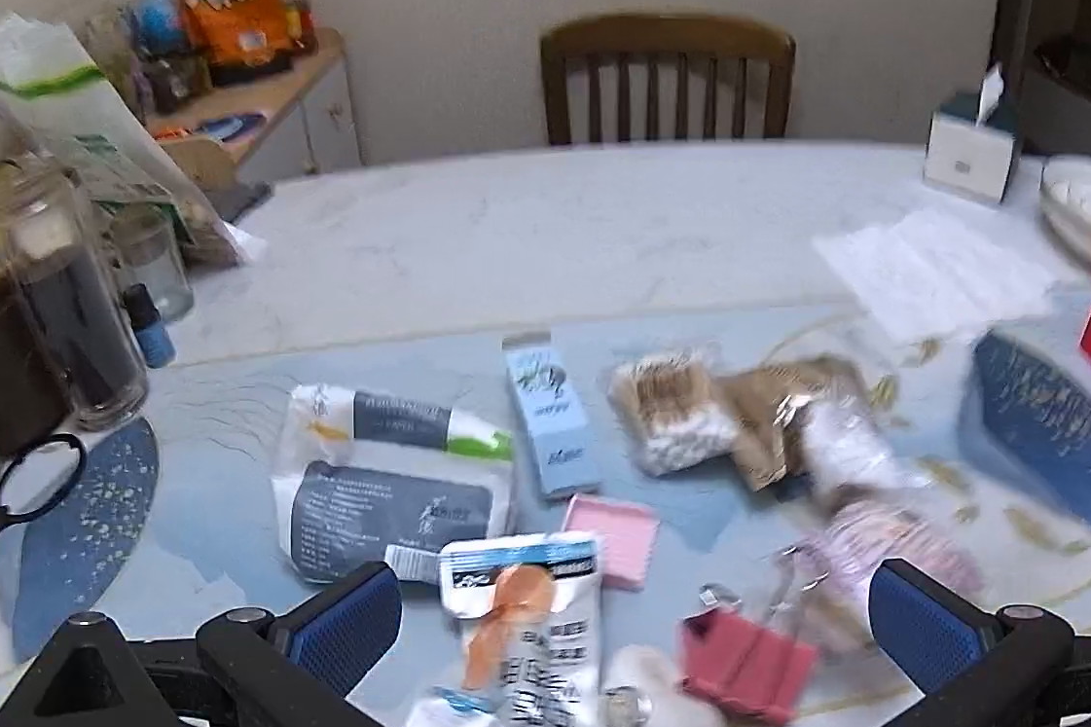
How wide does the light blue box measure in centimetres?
3.0 centimetres.
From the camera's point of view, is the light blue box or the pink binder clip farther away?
The light blue box.
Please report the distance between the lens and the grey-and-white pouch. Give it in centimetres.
31.9 centimetres.
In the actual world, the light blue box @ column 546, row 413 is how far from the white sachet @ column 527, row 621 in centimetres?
11.6 centimetres.
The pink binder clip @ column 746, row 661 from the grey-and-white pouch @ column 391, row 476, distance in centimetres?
17.6 centimetres.
